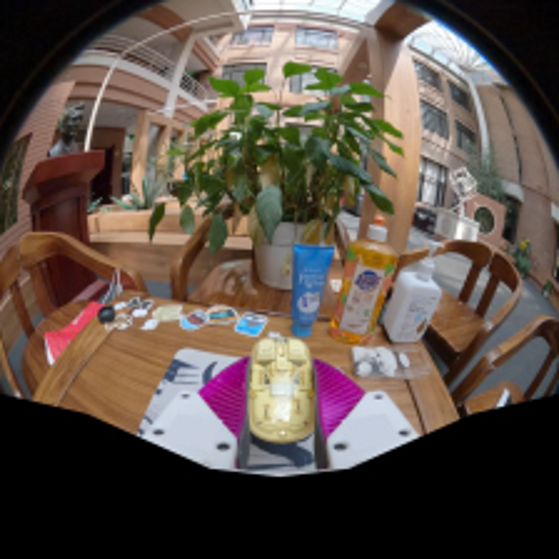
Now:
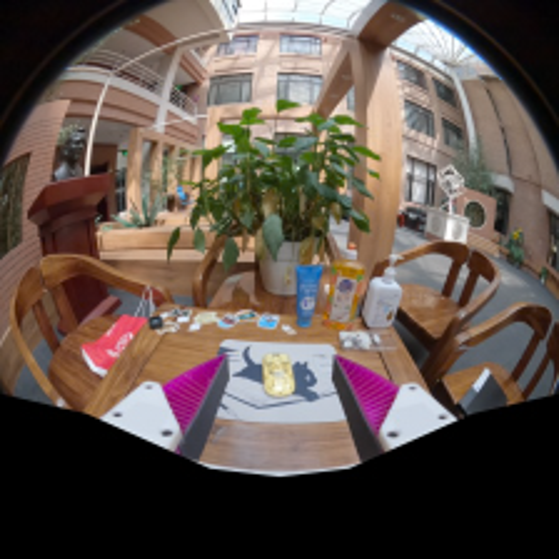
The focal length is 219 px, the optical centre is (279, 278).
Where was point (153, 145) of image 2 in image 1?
[161, 130]
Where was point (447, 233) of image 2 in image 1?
[457, 236]
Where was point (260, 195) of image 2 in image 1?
[258, 166]
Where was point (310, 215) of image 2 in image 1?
[318, 194]
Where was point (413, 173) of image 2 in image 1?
[424, 173]
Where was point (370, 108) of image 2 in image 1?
[388, 93]
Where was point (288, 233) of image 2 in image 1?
[290, 213]
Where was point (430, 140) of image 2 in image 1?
[443, 142]
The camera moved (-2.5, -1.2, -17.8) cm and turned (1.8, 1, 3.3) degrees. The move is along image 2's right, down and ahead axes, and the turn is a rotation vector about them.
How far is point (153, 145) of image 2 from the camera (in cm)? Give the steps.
Same point in image 1: (161, 130)
Lens distortion: too large to triangulate
Depth: about 446.8 cm
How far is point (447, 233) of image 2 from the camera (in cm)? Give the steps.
Same point in image 1: (457, 236)
Lens distortion: too large to triangulate
Depth: about 420.4 cm
